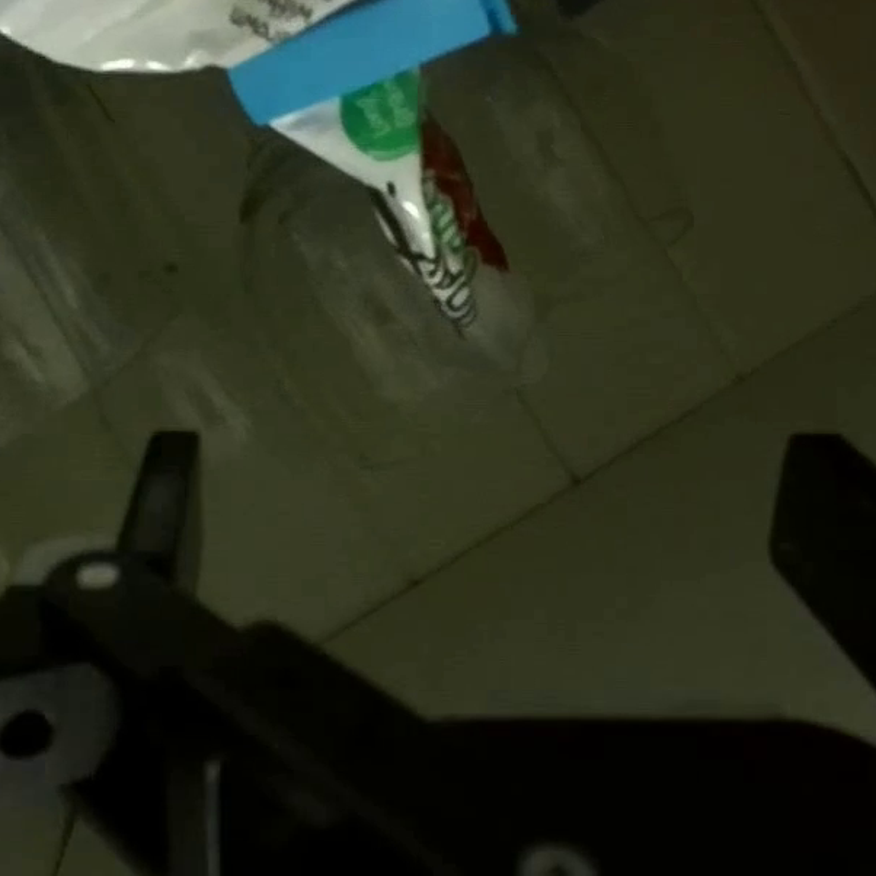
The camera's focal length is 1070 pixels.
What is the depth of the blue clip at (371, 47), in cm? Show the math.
Real span: about 1.5 cm
Endpoints: (355, 4), (383, 79)
Span in the image = sqrt((383 - 355)^2 + (79 - 4)^2) = 80 px
Distance from the camera = focal length * real span / span in the image = 1070 * 1.5 / 80 = 20.1 cm
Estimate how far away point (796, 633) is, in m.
0.329
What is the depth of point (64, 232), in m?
0.261
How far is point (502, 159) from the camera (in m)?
0.423
